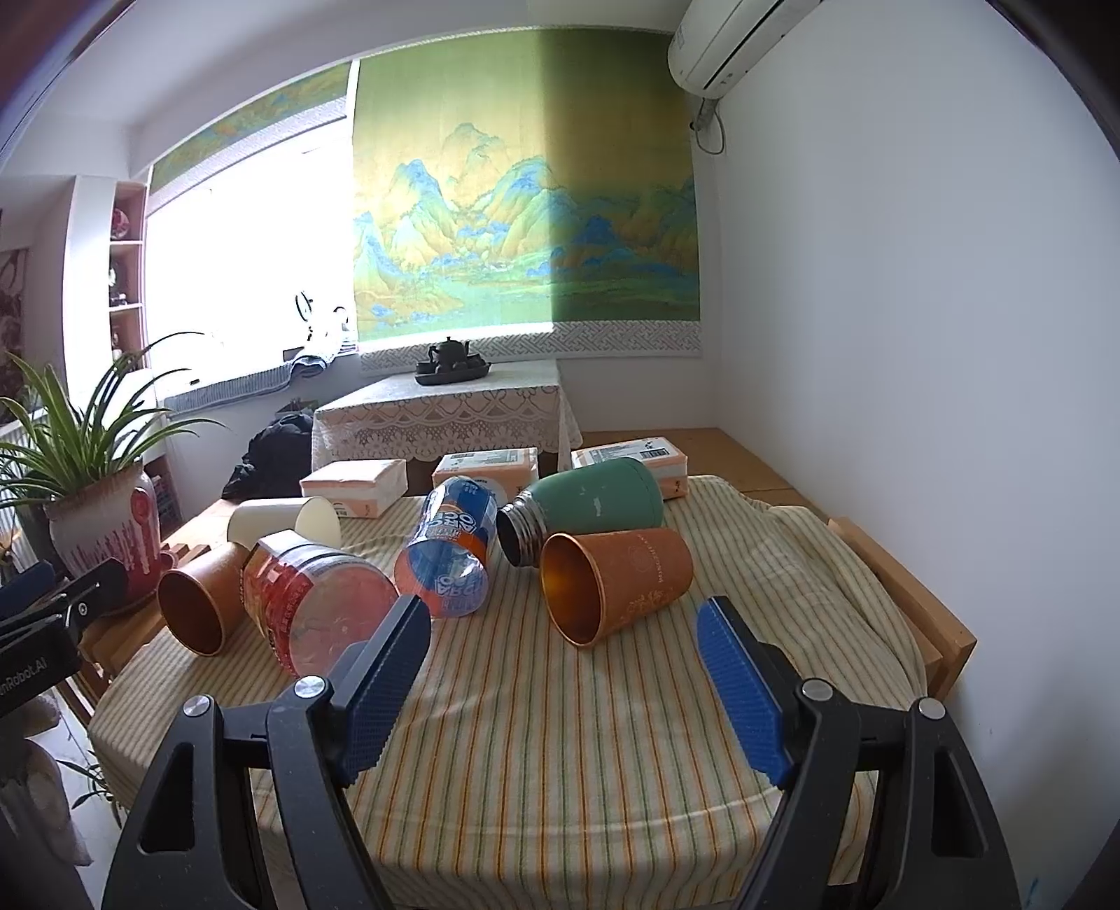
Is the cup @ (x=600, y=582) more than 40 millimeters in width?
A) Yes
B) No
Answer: A
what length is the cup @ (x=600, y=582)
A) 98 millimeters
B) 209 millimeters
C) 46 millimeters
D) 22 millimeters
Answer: A
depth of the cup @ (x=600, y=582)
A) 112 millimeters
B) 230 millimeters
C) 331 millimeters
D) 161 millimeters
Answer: B
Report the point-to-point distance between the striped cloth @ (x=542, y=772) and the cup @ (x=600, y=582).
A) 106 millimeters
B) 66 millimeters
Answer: A
